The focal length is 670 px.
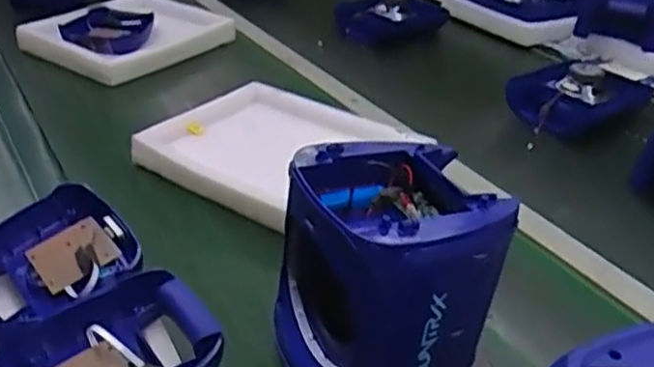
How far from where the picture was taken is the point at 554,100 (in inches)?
48.25

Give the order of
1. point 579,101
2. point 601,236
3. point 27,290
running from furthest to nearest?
point 579,101
point 601,236
point 27,290

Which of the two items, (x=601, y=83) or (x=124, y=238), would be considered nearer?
(x=124, y=238)

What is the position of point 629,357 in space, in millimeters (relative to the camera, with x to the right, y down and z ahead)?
(168, 97, 383)

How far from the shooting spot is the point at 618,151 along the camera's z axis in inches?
48.21

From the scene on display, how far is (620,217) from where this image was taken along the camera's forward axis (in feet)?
3.31

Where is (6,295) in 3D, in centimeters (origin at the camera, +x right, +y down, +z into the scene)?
(-33.6, 11.7, 68.3)

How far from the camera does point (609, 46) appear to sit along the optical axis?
150.8 centimetres

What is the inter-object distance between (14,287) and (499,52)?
4.082ft

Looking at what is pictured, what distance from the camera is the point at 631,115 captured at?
1232mm

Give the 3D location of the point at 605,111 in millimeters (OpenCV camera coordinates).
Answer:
(490, -127, 1217)

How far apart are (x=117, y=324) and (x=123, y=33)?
892 millimetres

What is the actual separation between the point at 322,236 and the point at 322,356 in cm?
15.3

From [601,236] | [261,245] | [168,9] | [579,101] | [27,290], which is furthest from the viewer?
[168,9]

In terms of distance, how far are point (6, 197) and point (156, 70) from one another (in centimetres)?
43.5

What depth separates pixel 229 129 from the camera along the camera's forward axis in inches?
43.94

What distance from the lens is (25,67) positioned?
1.25m

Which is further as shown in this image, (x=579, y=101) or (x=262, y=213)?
(x=579, y=101)

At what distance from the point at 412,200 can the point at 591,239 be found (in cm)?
51.1

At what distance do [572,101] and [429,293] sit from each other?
32.04 inches

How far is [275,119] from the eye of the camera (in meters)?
1.14

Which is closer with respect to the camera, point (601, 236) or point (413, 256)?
point (413, 256)

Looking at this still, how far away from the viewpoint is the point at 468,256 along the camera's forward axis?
531 millimetres
